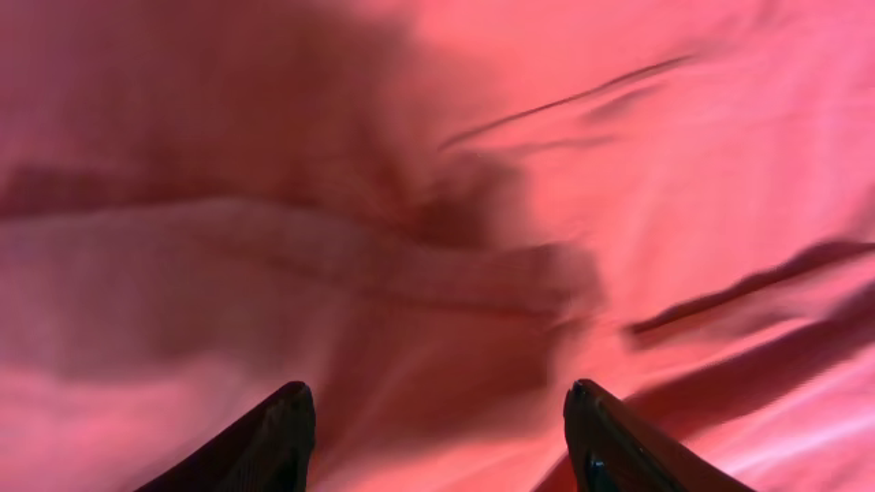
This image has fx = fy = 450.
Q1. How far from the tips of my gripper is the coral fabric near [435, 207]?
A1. Looks like 7.3 centimetres.

